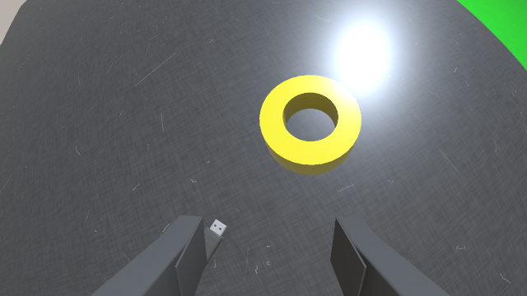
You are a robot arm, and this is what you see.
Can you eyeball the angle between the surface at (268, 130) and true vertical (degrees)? 90°.
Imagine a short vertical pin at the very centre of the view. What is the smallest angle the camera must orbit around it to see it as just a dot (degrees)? 24°.
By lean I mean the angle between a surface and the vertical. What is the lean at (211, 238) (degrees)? 90°.
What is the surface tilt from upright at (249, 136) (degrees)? 90°.
